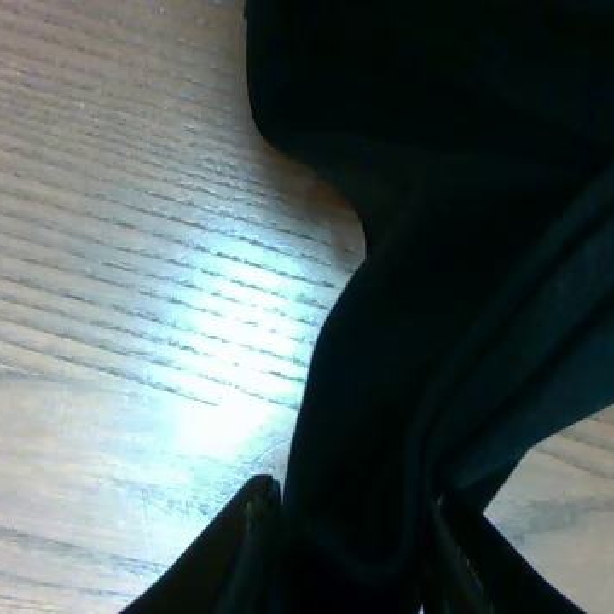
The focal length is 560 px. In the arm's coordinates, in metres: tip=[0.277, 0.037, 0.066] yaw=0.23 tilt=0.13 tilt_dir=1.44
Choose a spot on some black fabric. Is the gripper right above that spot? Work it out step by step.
Black fabric: pixel (604, 161)
Spot straight below the gripper: (334, 339)
Error right in the picture ~ 0.073 m
Error up in the picture ~ 0.052 m
Picture right, in the arm's axes = (cos(yaw), sin(yaw)) = (cos(0.23), sin(0.23)) = (0.974, 0.228)
Picture up, in the arm's axes = (-sin(yaw), cos(yaw)) = (-0.228, 0.974)
Move = error right * picture right + error up * picture up = 0.073 * (0.974, 0.228) + 0.052 * (-0.228, 0.974) = (0.059, 0.067) m
New position = tip + move = (0.277, 0.037) + (0.059, 0.067) = (0.336, 0.104) m
Length of the move = sqrt(0.059**2 + 0.067**2) = 0.089 m
Lined up (within 0.02 m)? 0.089 >= 0.02, so no
